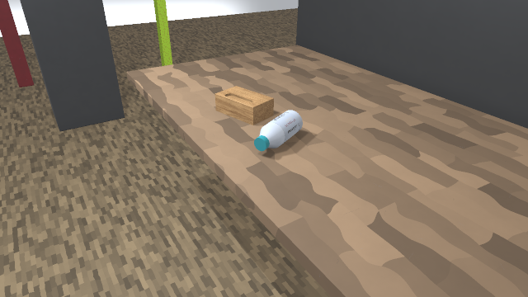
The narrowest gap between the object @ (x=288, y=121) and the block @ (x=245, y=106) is 6.2 cm.
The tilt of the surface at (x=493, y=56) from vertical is 0°.
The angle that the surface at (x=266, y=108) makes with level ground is 90°.
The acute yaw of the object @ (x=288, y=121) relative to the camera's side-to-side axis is 57°.
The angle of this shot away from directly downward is 60°.
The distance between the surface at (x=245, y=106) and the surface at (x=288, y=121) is 13.7 cm.
